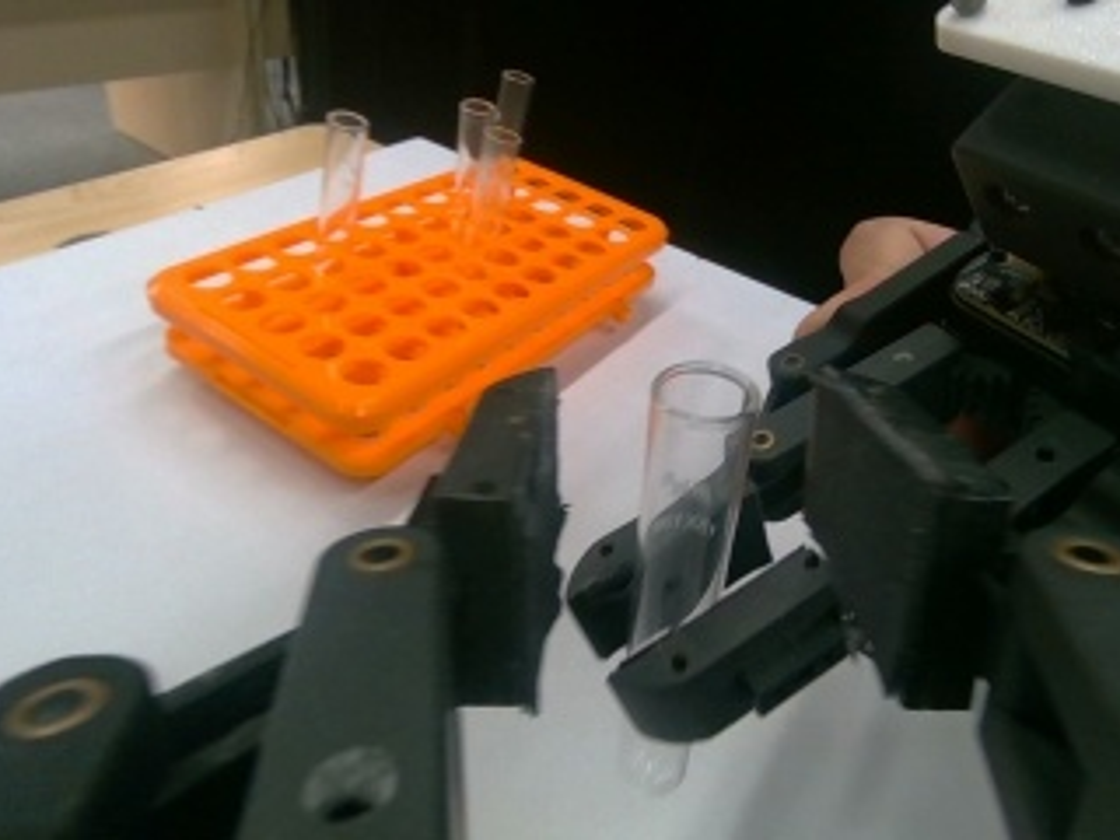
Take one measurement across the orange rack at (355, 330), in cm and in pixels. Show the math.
Physical size ≈ 23.7 cm
Edges: (223, 389), (662, 233)
Size in pixels = sqrt((662 - 223)^2 + (389 - 233)^2) = 466 px
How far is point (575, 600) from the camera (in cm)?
13.4
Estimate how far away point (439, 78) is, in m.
1.353
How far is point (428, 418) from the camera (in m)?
0.308
